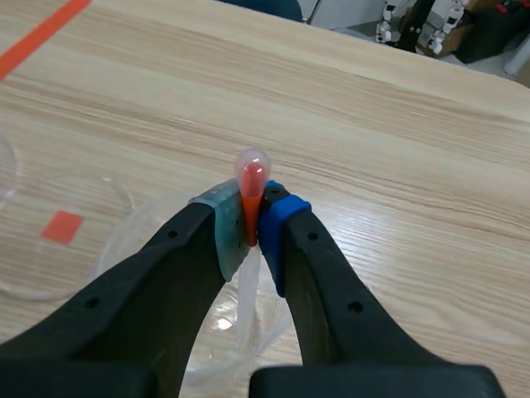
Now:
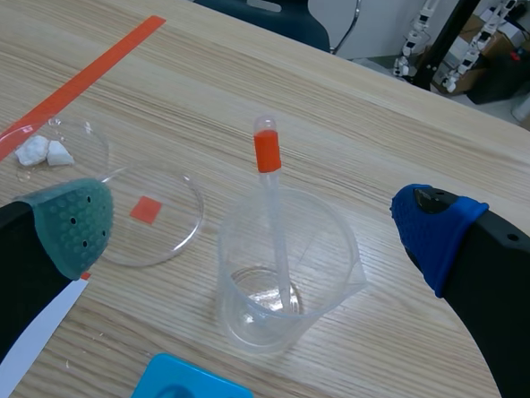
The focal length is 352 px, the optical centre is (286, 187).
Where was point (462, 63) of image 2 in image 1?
[446, 21]
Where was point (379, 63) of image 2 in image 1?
[360, 31]
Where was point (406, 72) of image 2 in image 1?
[388, 37]
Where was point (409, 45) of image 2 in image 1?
[389, 8]
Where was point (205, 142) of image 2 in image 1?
[138, 136]
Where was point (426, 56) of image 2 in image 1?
[408, 18]
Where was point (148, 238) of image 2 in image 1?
[64, 262]
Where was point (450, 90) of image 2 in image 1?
[437, 51]
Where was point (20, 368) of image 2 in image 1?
out of view
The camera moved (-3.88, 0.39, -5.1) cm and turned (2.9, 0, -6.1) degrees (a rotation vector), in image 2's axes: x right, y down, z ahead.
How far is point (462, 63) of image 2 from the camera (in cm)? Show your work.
In image 1: (446, 21)
Lens distortion: small
Without the rotation = (446, 21) rotated by (-2.9, 0, 6.1) degrees = (458, 60)
Disparity in x = 458 - 462 = -4 px, too small to triangulate
Estimated depth ≈ 165.6 cm
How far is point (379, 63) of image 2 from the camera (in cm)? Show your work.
In image 1: (360, 31)
Lens distortion: small
Without the rotation = (360, 31) rotated by (-2.9, 0, 6.1) degrees = (373, 60)
Disparity in x = 373 - 379 = -6 px, too small to triangulate
Estimated depth ≈ 174.9 cm
